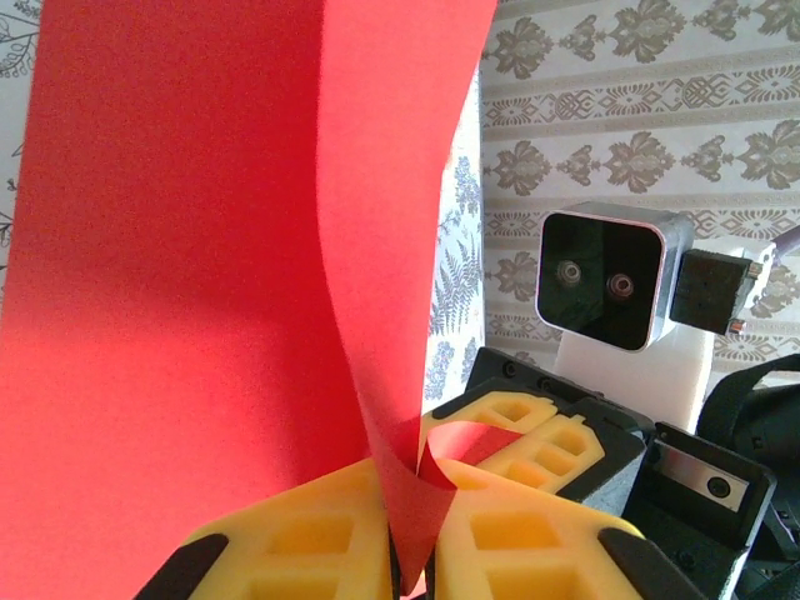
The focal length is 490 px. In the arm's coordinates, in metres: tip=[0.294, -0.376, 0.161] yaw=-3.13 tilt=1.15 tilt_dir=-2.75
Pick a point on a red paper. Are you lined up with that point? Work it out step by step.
Red paper: pixel (220, 269)
Spot straight below the gripper: (154, 421)
Error right in the picture ≈ 0.009 m
Error up in the picture ≈ 0.040 m
Picture right, in the arm's axes = (cos(yaw), sin(yaw)) = (cos(-3.13), sin(-3.13)) = (-1.000, -0.012)
Picture up, in the arm's axes = (-sin(yaw), cos(yaw)) = (0.012, -1.000)
Move = error right × picture right + error up × picture up = 0.009 × (-1.000, -0.012) + 0.040 × (0.012, -1.000) = (-0.009, -0.040) m
Goal = tip + move = (0.294, -0.376) + (-0.009, -0.040) = (0.285, -0.416) m
Distance to move = √((-0.009)² + (-0.040)²) = 0.041 m
Lined up (within 0.02 m)? 0.041 ≥ 0.02, so no
